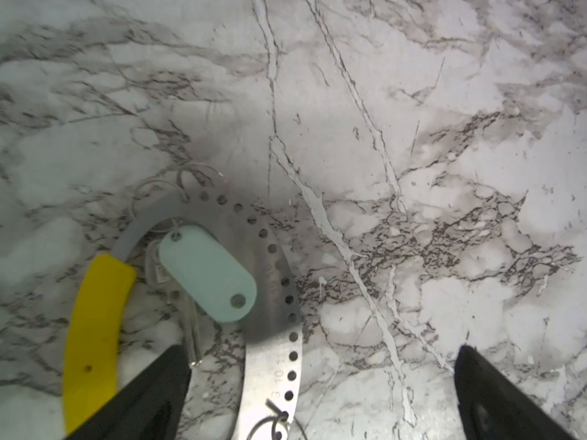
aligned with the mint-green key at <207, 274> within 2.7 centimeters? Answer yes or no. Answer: No
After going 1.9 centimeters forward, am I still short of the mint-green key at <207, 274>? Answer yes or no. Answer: Yes
